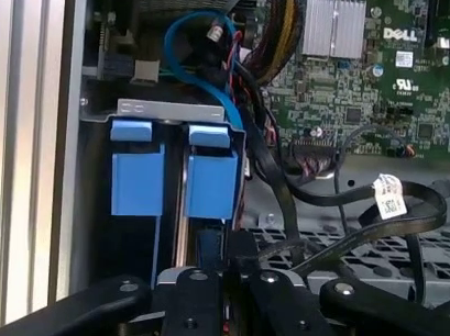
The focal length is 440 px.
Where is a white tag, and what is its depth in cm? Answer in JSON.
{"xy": [387, 186], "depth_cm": 21.4}
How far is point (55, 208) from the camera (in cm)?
16.8
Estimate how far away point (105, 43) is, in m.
0.192
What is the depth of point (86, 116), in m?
0.179
